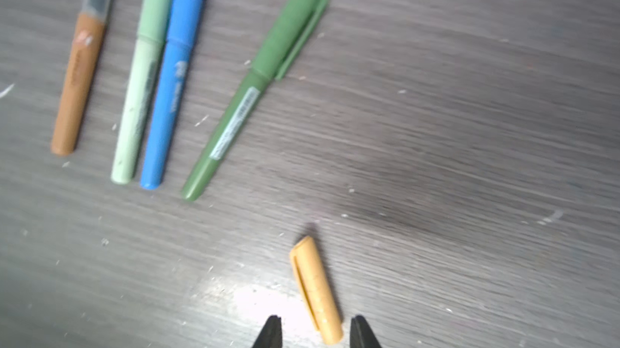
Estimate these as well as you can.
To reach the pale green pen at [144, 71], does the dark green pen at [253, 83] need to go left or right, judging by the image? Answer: left
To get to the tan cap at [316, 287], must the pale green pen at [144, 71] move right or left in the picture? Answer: right
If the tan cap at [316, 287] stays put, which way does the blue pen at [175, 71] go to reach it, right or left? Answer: right
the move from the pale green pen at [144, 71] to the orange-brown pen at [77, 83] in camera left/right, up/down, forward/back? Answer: left 0.045m, down 0.004m, forward 0.007m
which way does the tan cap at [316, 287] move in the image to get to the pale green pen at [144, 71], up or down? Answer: up
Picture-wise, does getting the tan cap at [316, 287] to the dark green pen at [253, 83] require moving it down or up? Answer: up
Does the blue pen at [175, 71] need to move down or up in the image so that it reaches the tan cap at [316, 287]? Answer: down
